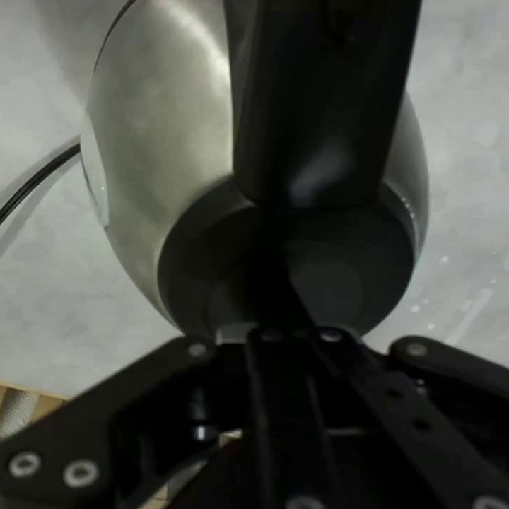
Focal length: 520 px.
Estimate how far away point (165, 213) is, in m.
0.16
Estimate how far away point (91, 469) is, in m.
0.09
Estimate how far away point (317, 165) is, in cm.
13.9
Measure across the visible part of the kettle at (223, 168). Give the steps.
True span ≈ 12.9 cm
Edges: (84, 168), (425, 168)
Apparent span = 425 - 84 = 341 px
